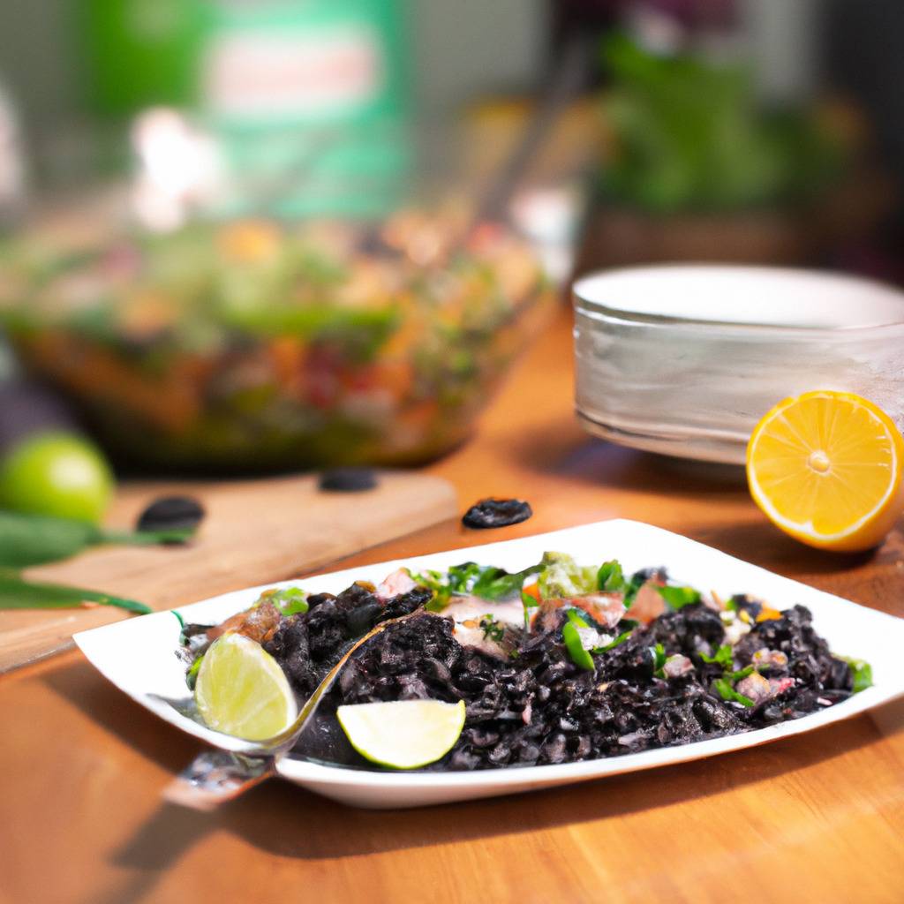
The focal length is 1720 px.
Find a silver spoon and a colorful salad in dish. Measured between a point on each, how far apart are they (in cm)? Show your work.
Silver spoon: at (248, 754), depth ~ 68.0 cm
Colorful salad in dish: at (522, 666), depth ~ 73.0 cm
Offset in the image plane ~ 11.4 cm
Depth offset = 73.0 - 68.0 = 5.0 cm
Straight-line distance = sqrt(offset in the image plane**2 + depth offset**2) = sqrt(11.4**2 + 5.0**2) = 12.4 cm
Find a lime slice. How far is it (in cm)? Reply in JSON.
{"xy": [403, 730], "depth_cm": 69.5}
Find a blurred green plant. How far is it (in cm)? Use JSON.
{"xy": [706, 138], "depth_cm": 126.8}
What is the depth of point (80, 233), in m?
1.049
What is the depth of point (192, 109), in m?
1.077
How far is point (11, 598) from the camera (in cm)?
86.9
